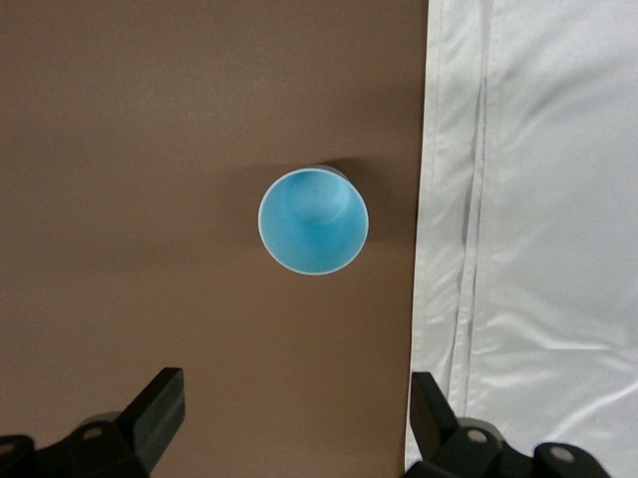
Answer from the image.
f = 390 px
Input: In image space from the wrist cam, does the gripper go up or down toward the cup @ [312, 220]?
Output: up
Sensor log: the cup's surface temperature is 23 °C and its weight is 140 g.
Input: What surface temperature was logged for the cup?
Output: 23 °C
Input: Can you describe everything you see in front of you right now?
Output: I'm looking down at a brown surface with a round cup, light blue inside, standing near the middle. A shiny, silvery-white fabric with a stitched seam covers the right side. My two black gripper fingers reach in from the bottom corners.
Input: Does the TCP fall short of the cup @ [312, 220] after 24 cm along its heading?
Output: No.
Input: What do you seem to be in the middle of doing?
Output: I seem to be positioning my open gripper over the cup, perhaps to pick it up.
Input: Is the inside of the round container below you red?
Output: No, it's light blue.
